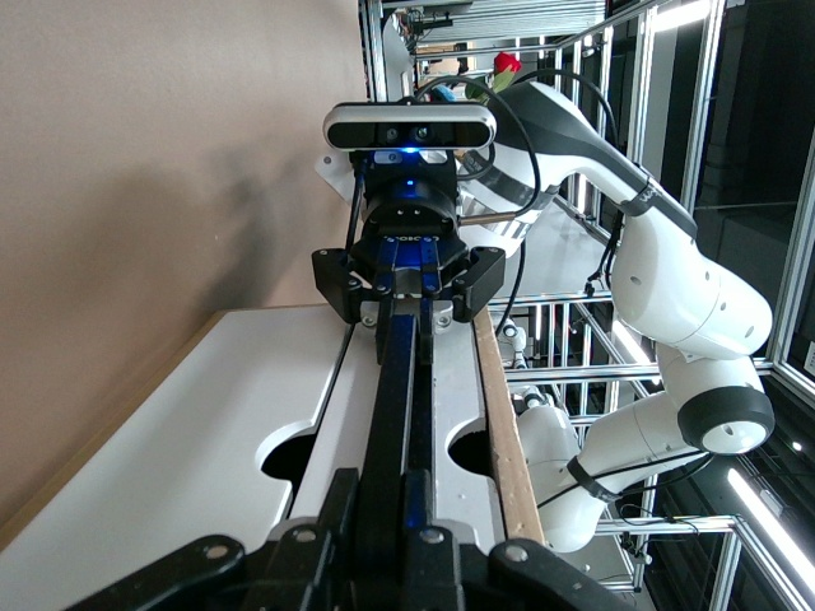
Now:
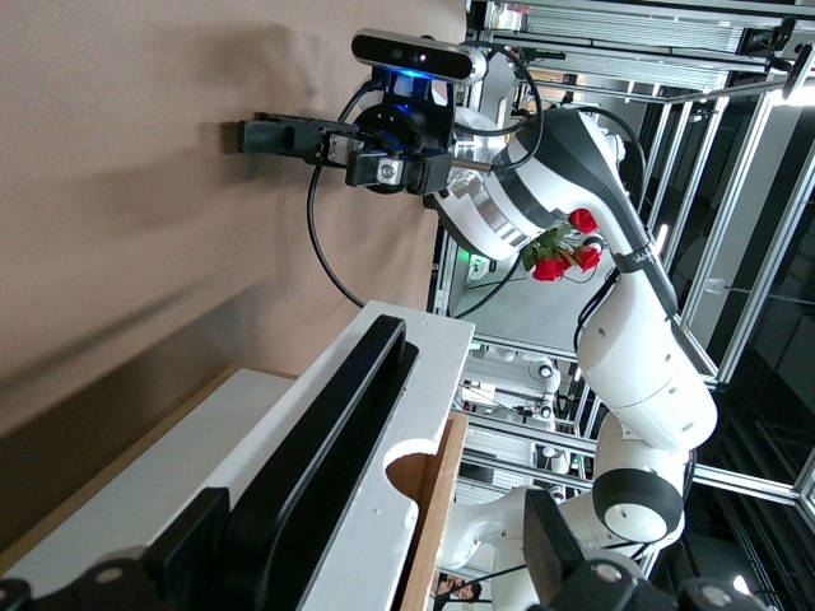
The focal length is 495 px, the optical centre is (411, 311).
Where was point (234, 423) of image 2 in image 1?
[241, 351]
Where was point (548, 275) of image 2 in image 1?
hidden
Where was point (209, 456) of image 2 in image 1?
[225, 380]
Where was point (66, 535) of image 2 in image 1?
[87, 478]
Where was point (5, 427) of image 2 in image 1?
out of view
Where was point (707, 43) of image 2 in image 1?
out of view
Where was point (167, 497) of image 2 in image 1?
[192, 421]
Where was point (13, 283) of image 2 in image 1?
out of view
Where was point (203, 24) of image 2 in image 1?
out of view
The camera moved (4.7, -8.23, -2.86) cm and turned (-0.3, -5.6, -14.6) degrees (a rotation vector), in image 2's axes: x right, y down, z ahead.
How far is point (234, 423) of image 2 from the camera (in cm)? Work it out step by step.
Match in image 1: (241, 351)
Lens distortion: small
Corrected for the turn = (241, 351) rotated by (0.3, 5.6, 14.6) degrees = (289, 310)
Parallax in y = 310 - 423 = -113 px
Pixels from centre = 310 - 311 = -1 px
Depth = (focal length * move down - pixels from centre * move ahead) / parallax = (495 * (-8.23) - (-1) * (-2.86)) / (-113) = (-4073.85 - 2.86) / (-113) = -4076.71 / (-113) = 36.1 cm
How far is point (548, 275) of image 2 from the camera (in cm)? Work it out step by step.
Match in image 1: hidden, so can't triangulate
Depth ~ 106.8 cm
